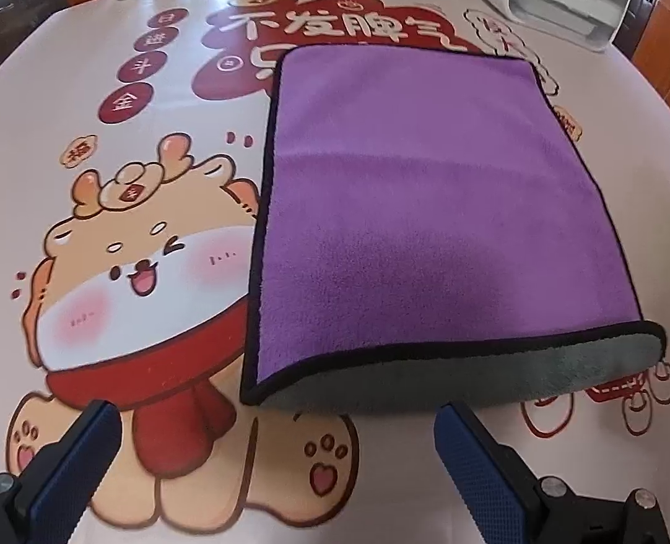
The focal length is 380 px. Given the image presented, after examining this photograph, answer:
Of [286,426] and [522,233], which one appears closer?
[286,426]

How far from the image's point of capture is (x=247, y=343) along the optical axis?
0.639 feet

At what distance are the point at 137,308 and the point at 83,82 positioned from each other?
30.3 cm

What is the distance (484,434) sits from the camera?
3.65 inches

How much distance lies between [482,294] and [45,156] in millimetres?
367

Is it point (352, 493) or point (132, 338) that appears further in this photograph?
point (132, 338)

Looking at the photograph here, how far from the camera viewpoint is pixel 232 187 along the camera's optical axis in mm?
248

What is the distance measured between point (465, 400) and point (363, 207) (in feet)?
0.431

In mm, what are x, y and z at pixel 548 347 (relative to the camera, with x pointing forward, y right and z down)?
(190, 123, 40)

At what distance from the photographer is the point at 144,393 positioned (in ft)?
0.586

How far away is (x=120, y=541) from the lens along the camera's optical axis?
13.8 cm

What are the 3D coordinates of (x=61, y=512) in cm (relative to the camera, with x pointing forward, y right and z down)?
(5.7, -6.0, 5.5)

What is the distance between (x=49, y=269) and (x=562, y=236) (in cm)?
37.0

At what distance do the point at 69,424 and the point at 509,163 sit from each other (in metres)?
0.358

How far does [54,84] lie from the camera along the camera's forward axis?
1.038ft

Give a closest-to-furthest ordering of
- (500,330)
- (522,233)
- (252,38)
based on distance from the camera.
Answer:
1. (500,330)
2. (522,233)
3. (252,38)

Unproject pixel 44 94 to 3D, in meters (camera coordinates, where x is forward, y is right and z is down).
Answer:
(0.307, -0.319, -0.215)

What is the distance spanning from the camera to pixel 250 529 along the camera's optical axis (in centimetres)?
15.3

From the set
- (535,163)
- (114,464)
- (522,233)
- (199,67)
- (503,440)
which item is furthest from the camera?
(199,67)

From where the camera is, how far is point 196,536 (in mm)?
147

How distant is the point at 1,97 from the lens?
312 millimetres

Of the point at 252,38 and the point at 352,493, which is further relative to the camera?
the point at 252,38

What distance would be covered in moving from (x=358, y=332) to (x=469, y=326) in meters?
0.066
